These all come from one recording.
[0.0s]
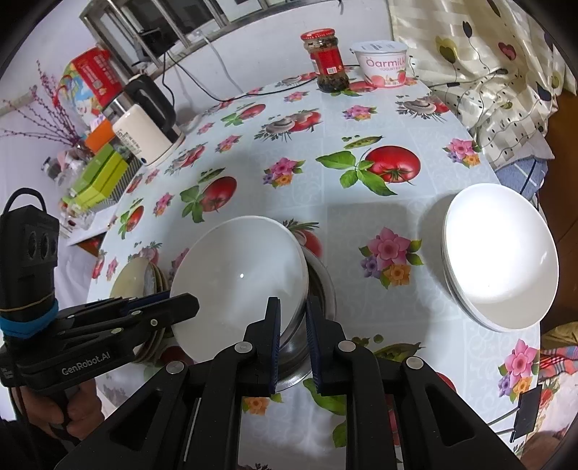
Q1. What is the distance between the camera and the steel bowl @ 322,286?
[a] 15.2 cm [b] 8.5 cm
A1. [a] 15.2 cm

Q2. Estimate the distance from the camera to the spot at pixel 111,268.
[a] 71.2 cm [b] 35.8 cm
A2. [b] 35.8 cm

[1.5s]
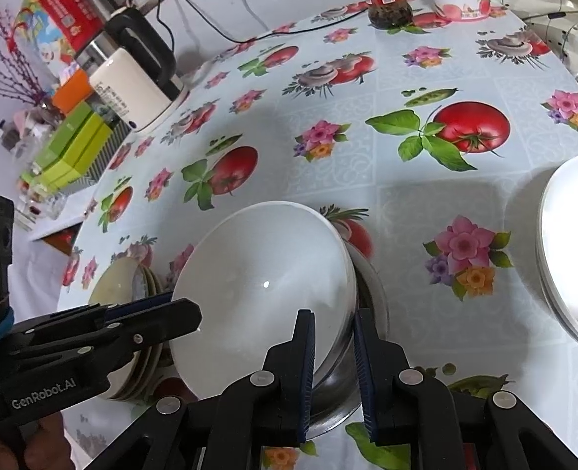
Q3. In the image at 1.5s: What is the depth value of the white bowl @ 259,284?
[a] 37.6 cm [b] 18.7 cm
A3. [b] 18.7 cm

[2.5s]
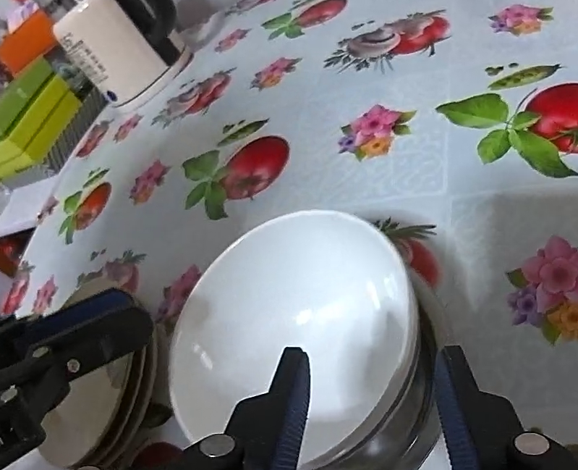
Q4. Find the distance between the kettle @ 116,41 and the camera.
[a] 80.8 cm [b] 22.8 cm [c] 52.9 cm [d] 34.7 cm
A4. [c] 52.9 cm

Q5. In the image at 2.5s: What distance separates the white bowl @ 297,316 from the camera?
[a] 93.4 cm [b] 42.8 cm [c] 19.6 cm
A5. [c] 19.6 cm

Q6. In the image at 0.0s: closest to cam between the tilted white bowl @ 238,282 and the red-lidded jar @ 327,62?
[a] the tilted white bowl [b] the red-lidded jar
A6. [a] the tilted white bowl

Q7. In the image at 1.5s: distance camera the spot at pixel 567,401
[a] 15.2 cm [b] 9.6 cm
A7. [b] 9.6 cm

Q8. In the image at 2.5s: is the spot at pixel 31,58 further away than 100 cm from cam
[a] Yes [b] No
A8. [b] No

